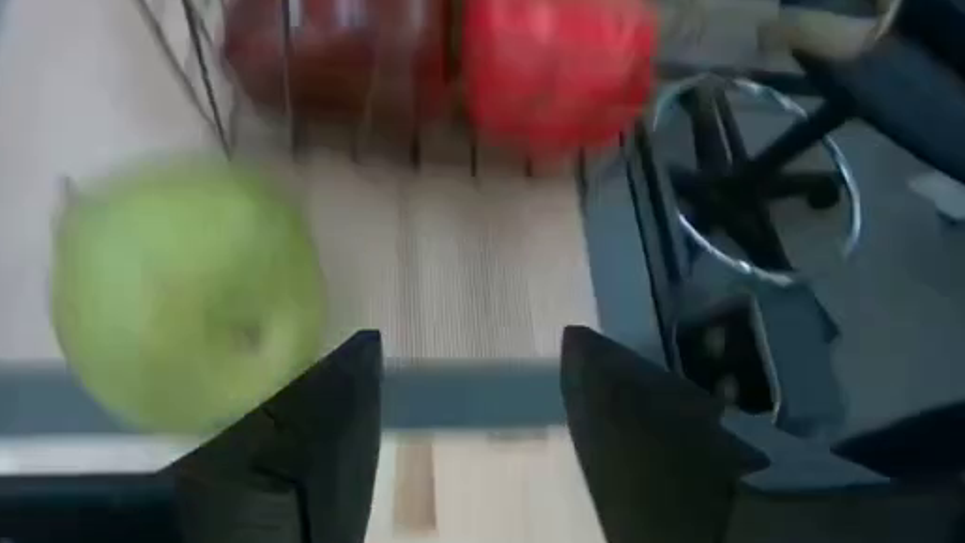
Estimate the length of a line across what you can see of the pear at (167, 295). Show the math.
Actual span: about 7.1 cm
Edges: (51, 295), (323, 295)
Apparent span = 323 - 51 = 272 px
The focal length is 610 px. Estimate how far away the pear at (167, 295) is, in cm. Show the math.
Depth = focal length * actual span / apparent span = 610 * 7.1 / 272 = 15.9 cm
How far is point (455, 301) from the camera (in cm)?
24.2
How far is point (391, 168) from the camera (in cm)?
26.0
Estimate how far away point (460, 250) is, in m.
0.25
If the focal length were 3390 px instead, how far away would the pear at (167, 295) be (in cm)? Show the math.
Depth = focal length * actual span / apparent span = 3390 * 7.1 / 272 = 88.5 cm
